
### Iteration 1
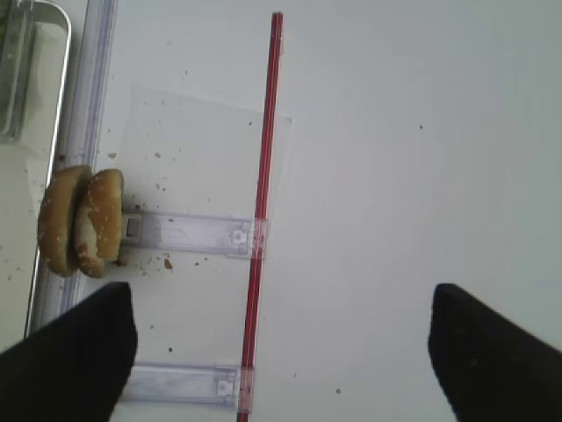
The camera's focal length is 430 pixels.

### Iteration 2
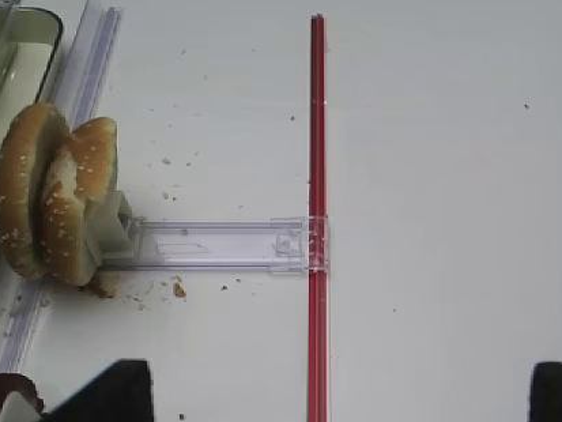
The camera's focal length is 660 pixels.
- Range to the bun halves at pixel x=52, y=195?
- 34.0 centimetres
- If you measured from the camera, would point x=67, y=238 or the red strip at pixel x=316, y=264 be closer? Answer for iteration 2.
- point x=67, y=238
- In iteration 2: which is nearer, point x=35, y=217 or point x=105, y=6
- point x=35, y=217
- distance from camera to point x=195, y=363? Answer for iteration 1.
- 38.8 centimetres
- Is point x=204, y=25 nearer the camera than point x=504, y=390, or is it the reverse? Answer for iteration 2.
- point x=504, y=390
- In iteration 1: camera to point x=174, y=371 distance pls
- 38.6 centimetres
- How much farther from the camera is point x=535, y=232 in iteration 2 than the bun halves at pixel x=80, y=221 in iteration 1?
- 9.2 centimetres
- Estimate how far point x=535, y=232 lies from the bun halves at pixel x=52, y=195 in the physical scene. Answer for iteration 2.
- 28.2 centimetres
